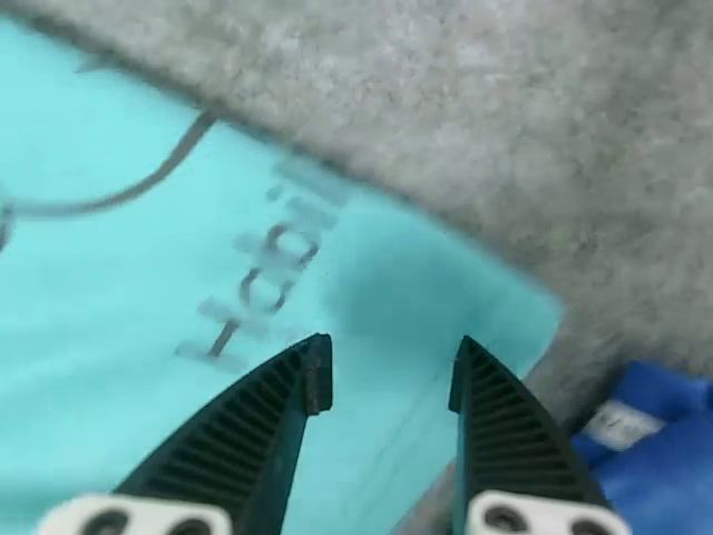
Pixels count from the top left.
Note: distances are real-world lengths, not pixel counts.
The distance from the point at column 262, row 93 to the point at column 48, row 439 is 116 mm.
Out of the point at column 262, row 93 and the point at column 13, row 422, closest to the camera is the point at column 262, row 93.
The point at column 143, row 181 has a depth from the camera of 126 mm.
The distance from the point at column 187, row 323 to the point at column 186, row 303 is 6 mm.
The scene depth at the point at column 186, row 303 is 136 mm.
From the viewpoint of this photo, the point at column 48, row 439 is 145 mm away.
